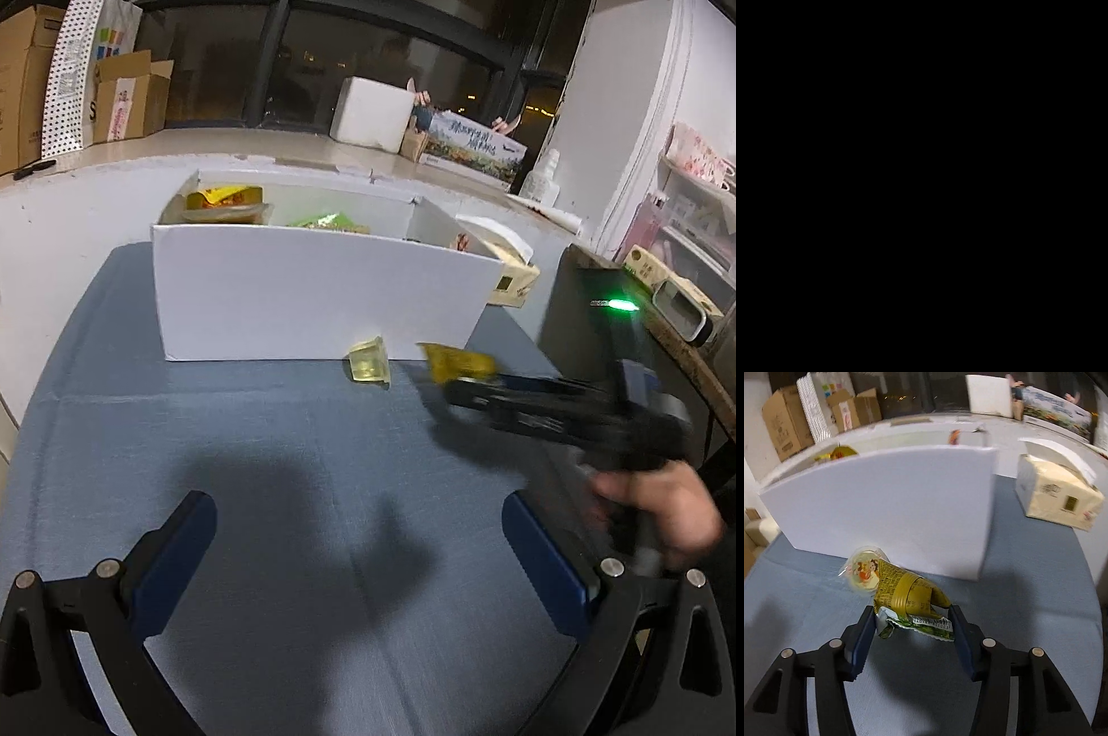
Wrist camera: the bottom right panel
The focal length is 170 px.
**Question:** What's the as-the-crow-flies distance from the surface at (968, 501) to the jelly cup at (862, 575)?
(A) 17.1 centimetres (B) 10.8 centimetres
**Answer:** B

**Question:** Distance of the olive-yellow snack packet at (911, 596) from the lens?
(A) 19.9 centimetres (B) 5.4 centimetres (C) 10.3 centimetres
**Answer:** C

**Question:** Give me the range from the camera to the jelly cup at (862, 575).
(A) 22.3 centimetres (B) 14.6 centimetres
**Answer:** B

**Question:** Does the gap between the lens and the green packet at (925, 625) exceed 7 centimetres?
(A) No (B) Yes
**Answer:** B

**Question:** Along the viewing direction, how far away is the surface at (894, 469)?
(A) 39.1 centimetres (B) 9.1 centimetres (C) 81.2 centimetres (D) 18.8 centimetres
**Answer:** B

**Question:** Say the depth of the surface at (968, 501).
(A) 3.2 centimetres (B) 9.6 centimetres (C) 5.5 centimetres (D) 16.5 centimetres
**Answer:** B

